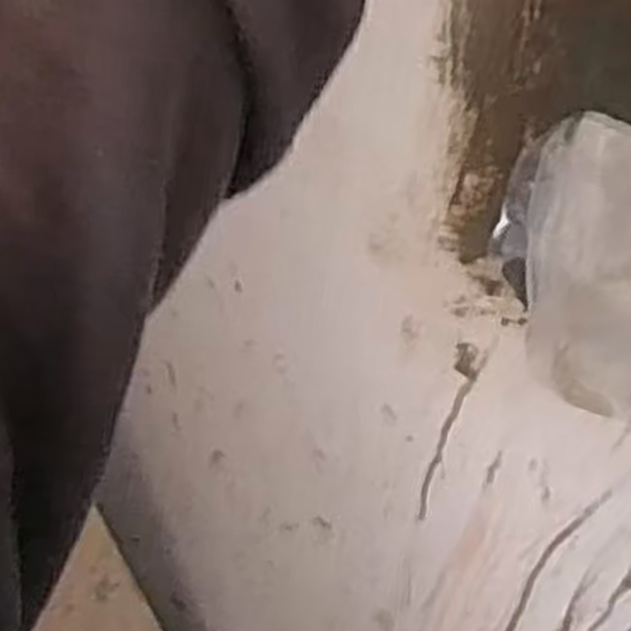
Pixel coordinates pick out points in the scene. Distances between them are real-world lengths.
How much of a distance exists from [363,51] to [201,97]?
0.26m

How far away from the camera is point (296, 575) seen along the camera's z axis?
35.64 inches

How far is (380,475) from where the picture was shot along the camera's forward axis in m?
0.71

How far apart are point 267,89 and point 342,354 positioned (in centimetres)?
41.1

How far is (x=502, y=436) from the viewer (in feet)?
1.99

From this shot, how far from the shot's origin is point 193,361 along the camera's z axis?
0.75 m

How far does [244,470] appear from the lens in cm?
82.7

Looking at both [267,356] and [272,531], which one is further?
[272,531]

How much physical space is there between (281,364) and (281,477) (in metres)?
0.15

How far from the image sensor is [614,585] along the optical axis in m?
0.65

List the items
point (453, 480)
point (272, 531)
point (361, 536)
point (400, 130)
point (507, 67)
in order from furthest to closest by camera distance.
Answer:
point (272, 531) > point (361, 536) > point (453, 480) > point (400, 130) > point (507, 67)

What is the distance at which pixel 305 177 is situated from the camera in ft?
1.77

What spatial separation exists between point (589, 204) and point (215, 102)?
234mm

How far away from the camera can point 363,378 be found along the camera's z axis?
64.8 cm

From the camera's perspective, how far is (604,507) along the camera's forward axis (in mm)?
605

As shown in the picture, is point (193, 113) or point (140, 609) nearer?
point (193, 113)

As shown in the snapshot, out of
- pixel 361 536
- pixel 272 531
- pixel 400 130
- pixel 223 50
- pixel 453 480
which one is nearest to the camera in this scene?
pixel 223 50

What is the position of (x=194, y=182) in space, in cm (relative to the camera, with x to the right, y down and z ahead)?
(-2.8, -3.1, 24.2)

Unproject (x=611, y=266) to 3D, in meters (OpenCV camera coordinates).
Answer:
(0.120, -0.020, 0.418)

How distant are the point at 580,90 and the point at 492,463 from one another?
0.28m

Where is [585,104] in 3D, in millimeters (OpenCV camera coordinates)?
(111, -86, 428)

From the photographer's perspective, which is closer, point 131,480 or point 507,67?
point 507,67

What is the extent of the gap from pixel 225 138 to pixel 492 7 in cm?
22.1
